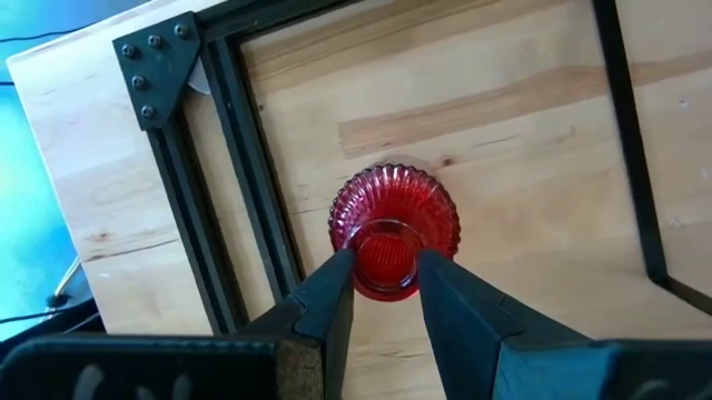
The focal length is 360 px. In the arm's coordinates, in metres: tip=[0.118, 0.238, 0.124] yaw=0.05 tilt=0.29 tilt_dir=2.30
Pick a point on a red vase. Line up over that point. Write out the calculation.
Red vase: at (394, 218)
Going straight down, the gripper lands at: (394, 257)
Gap right in the image ≈ 0.000 m
Gap up in the image ≈ 0.012 m
Image right, in the arm's axes = (cos(yaw), sin(yaw)) = (cos(0.05), sin(0.05)) = (0.999, 0.050)
Image up, in the arm's axes = (-sin(yaw), cos(yaw)) = (-0.050, 0.999)
Move = gap right × image right + gap up × image up = 0.000 × (0.999, 0.050) + 0.012 × (-0.050, 0.999) = (-0.001, 0.012) m
Goal = tip + move = (0.118, 0.238) + (-0.001, 0.012) = (0.117, 0.250) m
Distance to move = √((-0.001)² + 0.012²) = 0.012 m
Already lined up (within 0.02 m)? 0.012 < 0.02, so yes
